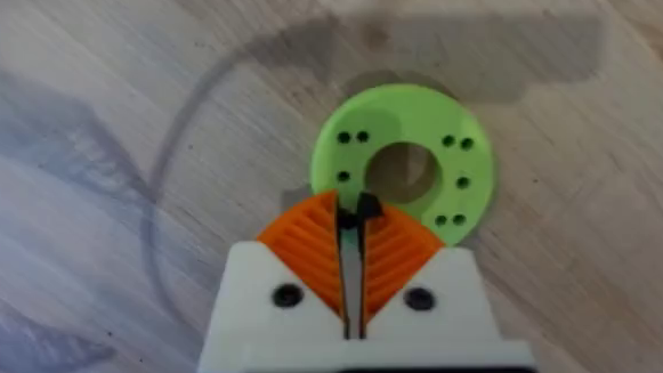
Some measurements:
### camera to the point at 406,238 distance pls
Report lengths in centimetres.
16.7

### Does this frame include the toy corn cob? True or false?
false

### From where this photo was taken, how far away is the flat green disc? Report lengths in centimetres. (Use null if it's out of view.)
19.3

